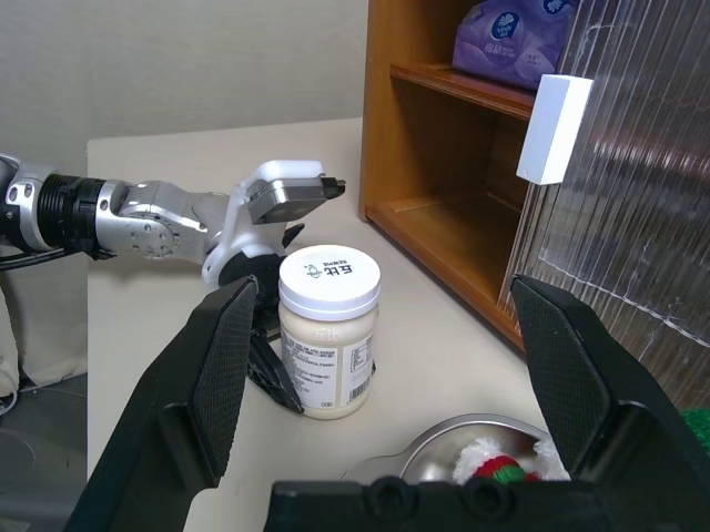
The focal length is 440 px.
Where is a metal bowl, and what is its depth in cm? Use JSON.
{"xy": [427, 460], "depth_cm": 20.1}
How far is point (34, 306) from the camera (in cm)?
92.8
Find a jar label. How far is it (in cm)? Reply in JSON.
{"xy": [358, 354], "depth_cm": 23.0}
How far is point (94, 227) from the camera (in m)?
0.302
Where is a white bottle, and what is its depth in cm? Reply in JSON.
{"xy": [328, 285], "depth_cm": 21.9}
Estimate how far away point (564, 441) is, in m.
0.079
